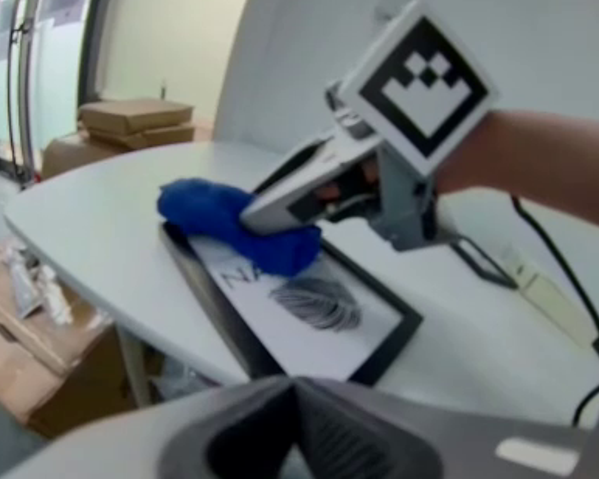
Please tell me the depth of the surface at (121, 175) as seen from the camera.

27.2 cm

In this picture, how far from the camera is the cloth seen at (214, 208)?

18.0 cm

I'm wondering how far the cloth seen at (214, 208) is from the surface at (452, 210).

68.1 cm

